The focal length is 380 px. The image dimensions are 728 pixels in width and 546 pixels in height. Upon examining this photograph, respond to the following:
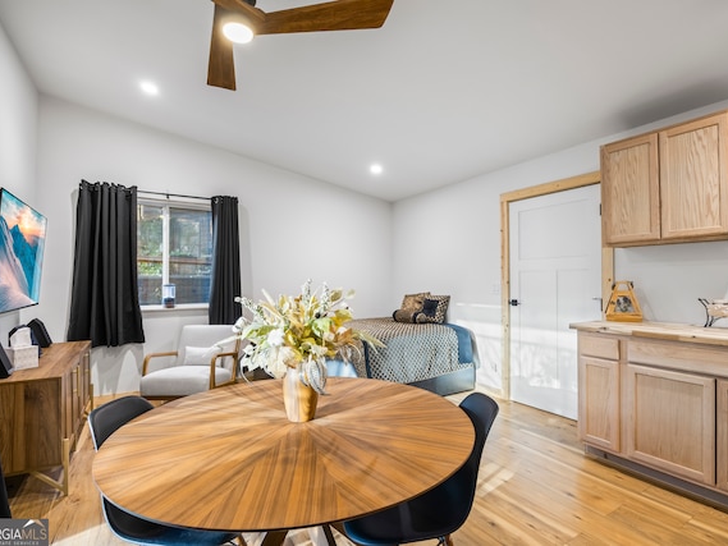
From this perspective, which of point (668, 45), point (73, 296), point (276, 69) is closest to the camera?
point (668, 45)

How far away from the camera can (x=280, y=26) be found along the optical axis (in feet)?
5.73

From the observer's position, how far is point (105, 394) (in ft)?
13.1

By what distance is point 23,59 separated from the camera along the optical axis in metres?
3.21

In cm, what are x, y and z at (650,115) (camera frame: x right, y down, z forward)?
(209, -114, 272)

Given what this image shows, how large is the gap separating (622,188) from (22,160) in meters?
4.69

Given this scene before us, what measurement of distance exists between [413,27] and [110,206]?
3.38 metres

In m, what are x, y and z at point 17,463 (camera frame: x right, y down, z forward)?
(-1.90, 1.05, 2.16)

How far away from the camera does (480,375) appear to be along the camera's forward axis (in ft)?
14.0

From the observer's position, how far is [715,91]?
7.74 ft

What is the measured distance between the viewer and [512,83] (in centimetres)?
261

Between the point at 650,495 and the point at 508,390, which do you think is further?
the point at 508,390

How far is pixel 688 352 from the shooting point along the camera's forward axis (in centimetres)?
210

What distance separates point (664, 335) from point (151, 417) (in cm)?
265

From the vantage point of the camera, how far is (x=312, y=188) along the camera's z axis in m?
5.17

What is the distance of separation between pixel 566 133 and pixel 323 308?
2.82m

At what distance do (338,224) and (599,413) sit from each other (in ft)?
12.5

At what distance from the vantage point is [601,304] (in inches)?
122

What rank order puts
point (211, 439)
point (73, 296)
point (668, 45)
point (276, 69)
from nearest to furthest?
point (211, 439)
point (668, 45)
point (276, 69)
point (73, 296)

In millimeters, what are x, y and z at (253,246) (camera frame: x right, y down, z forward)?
(-1341, -328, 4735)

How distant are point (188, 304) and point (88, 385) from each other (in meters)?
1.24

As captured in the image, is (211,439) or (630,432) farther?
(630,432)
